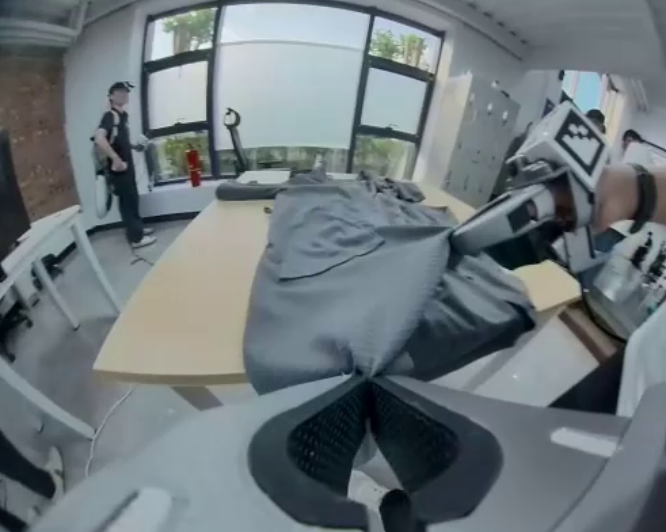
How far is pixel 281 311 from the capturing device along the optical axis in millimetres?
236

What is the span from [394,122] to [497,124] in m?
1.228

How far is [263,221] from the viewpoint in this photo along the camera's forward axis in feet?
1.527

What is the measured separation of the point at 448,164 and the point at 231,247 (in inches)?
90.32

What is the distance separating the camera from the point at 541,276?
349 mm

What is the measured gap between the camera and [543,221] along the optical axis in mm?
129

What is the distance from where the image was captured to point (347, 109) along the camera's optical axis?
207.7 cm

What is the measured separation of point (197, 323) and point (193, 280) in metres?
0.090

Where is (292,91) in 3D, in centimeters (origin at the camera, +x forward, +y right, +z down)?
(190.7, -50.8, -193.5)

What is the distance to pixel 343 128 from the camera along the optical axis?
220.5cm

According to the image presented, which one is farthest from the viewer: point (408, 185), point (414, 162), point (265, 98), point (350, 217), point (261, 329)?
point (414, 162)

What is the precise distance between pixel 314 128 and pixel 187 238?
237.4 centimetres

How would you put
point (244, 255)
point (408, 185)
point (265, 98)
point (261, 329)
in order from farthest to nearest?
1. point (265, 98)
2. point (408, 185)
3. point (244, 255)
4. point (261, 329)

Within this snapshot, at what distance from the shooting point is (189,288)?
0.901 ft

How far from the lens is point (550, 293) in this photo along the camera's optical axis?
296 mm

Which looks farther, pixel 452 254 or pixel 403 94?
pixel 403 94

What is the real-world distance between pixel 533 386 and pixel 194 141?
3.896 meters

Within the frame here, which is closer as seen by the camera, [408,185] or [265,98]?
[408,185]

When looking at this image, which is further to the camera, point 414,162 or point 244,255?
point 414,162

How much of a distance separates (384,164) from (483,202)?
4.643 feet

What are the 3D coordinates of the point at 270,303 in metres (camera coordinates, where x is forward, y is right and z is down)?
(0.246, -0.077, 0.045)

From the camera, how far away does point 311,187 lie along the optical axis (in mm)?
599

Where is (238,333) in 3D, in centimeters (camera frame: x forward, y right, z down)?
(22.5, -11.2, 7.7)
